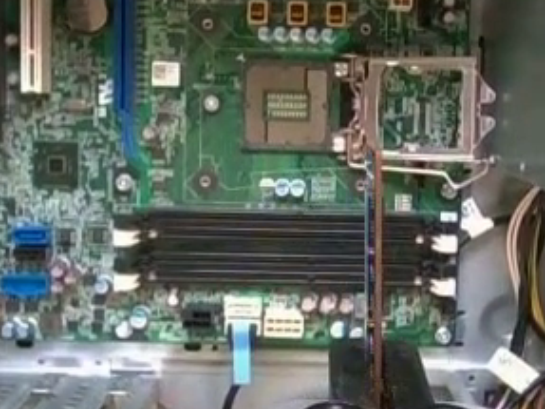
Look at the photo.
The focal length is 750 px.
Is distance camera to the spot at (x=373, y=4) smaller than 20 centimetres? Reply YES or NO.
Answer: NO
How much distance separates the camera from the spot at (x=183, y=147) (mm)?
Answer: 365
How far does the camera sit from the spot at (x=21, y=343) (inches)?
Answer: 15.5
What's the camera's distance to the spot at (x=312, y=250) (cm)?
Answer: 36.4
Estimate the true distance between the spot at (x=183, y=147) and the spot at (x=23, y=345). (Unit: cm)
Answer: 13.2
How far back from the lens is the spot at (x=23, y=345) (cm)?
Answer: 39.4
